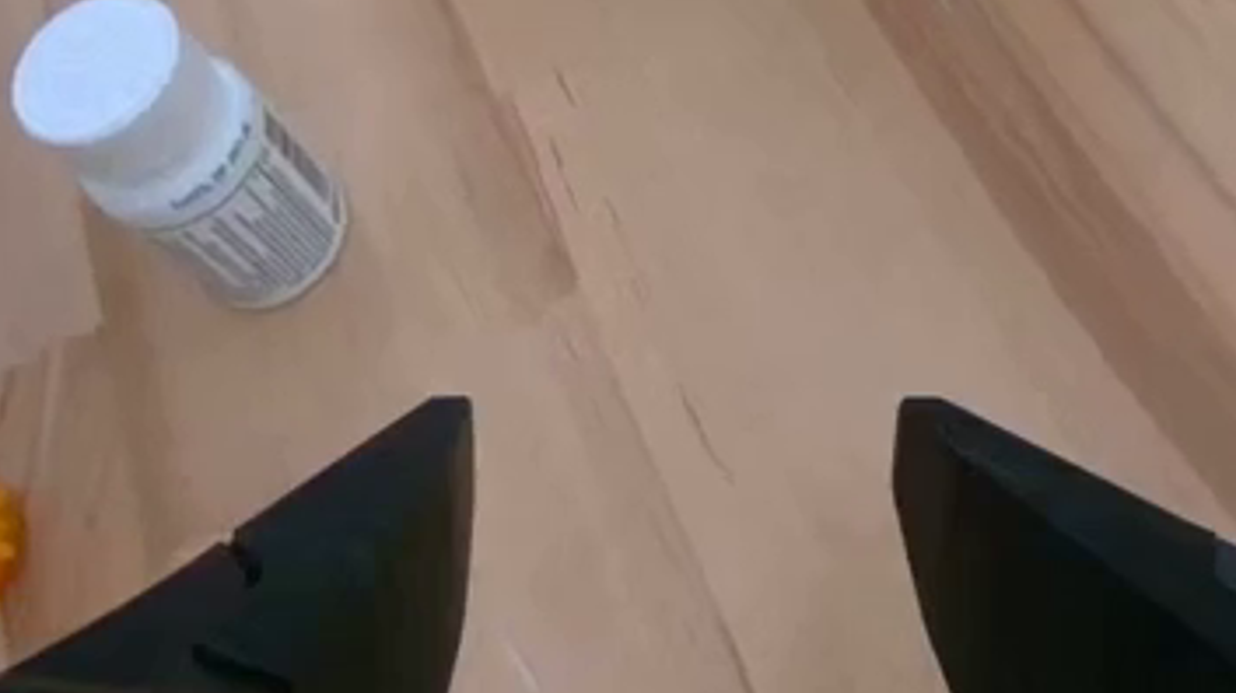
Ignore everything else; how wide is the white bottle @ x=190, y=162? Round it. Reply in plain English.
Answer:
The white bottle @ x=190, y=162: about 5cm.
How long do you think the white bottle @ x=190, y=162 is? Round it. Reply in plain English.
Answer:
I make the white bottle @ x=190, y=162 about 10cm.
